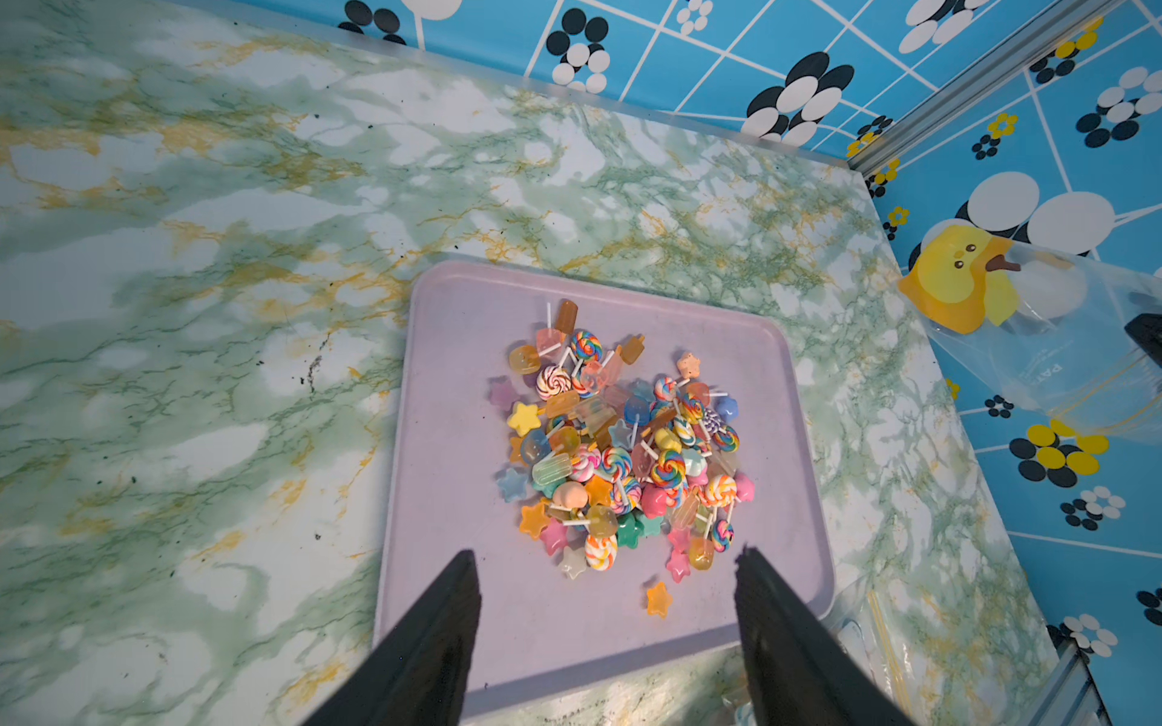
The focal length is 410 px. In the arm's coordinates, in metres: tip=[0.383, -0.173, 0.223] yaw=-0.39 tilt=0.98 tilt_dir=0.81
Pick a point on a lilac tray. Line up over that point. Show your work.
Lilac tray: at (566, 633)
Spot straight below the gripper: (451, 548)
Offset right in the image ≈ 0.084 m
Offset up in the image ≈ -0.051 m
Image right, in the arm's axes = (cos(yaw), sin(yaw)) = (cos(-0.39), sin(-0.39)) = (0.925, -0.380)
Image up, in the arm's axes = (-sin(yaw), cos(yaw)) = (0.380, 0.925)
Move = offset right · image right + offset up · image up = 0.084 · (0.925, -0.380) + (-0.051) · (0.380, 0.925) = (0.058, -0.079) m
New position = tip + move = (0.383, -0.173) + (0.058, -0.079) = (0.441, -0.252) m
Length of the move = √(0.058² + (-0.079)²) = 0.098 m
Already lined up (within 0.02 m)? 0.098 ≥ 0.02, so no
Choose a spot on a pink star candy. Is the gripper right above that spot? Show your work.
Pink star candy: at (679, 563)
Spot straight below the gripper: (451, 548)
Offset right in the image ≈ 0.179 m
Offset up in the image ≈ -0.013 m
Image right, in the arm's axes = (cos(yaw), sin(yaw)) = (cos(-0.39), sin(-0.39)) = (0.925, -0.380)
Image up, in the arm's axes = (-sin(yaw), cos(yaw)) = (0.380, 0.925)
Move = offset right · image right + offset up · image up = 0.179 · (0.925, -0.380) + (-0.013) · (0.380, 0.925) = (0.161, -0.080) m
New position = tip + move = (0.383, -0.173) + (0.161, -0.080) = (0.544, -0.253) m
Length of the move = √(0.161² + (-0.080)²) = 0.180 m
Lined up (within 0.02 m)? 0.180 ≥ 0.02, so no
